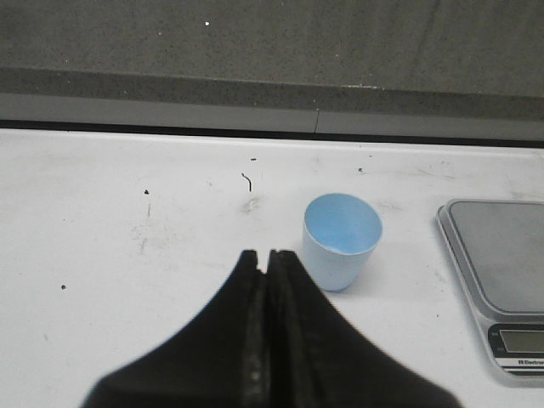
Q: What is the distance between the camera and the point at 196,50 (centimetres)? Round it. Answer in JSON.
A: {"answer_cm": 57}
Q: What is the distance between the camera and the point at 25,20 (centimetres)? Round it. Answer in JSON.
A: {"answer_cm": 59}
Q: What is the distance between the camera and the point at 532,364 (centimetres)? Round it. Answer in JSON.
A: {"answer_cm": 38}
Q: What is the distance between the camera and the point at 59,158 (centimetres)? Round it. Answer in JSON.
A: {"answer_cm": 54}
